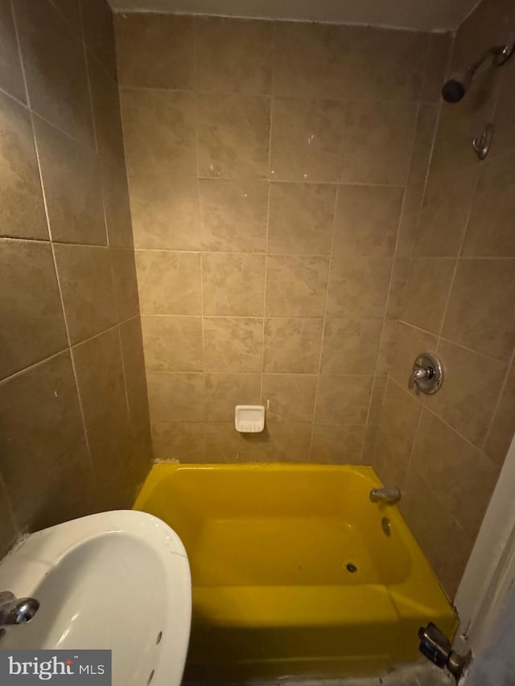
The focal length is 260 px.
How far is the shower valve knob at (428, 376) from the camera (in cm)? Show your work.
Endpoints: (426, 352), (426, 395)
Real size ≈ 14.9 cm
Size in pixels = 395 - 352 = 43 px
Depth = focal length · real size / size in pixels = 260 · 14.9 / 43 = 90.1 cm
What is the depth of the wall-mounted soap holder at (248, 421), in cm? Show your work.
Endpoints: (234, 419), (265, 419)
Real size ≈ 14.4 cm
Size in pixels = 265 - 234 = 31 px
Depth = focal length · real size / size in pixels = 260 · 14.4 / 31 = 120.8 cm
